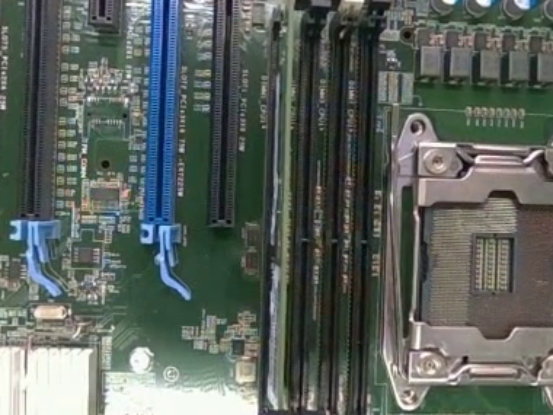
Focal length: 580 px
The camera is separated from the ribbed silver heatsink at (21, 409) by 18 cm.
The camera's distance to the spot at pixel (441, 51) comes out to 20 cm.
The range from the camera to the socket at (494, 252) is 20 cm.
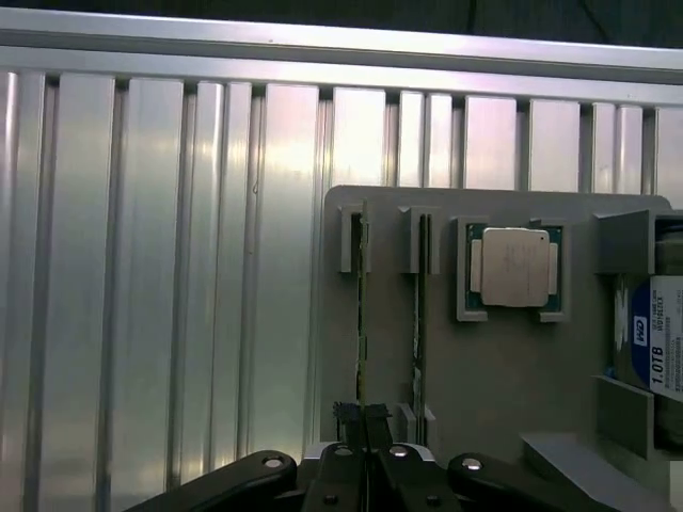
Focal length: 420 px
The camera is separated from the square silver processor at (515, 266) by 23 cm.
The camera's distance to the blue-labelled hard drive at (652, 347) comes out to 21 cm.
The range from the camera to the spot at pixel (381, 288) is 24 cm.
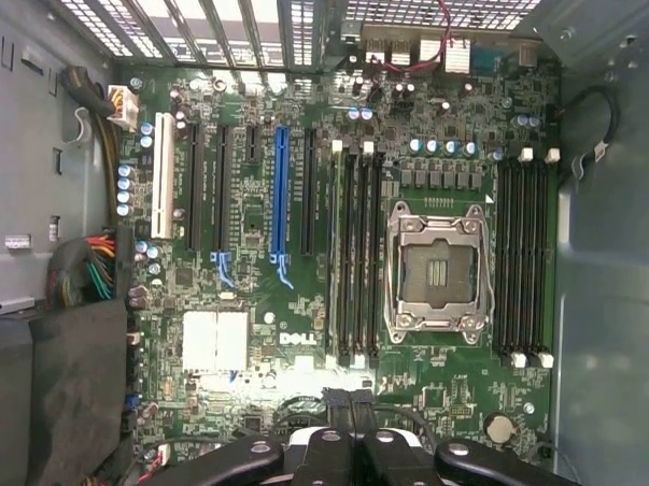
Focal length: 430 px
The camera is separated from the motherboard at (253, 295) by 31 cm.
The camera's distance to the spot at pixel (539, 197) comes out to 32 cm.
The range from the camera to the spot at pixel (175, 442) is 31 cm.
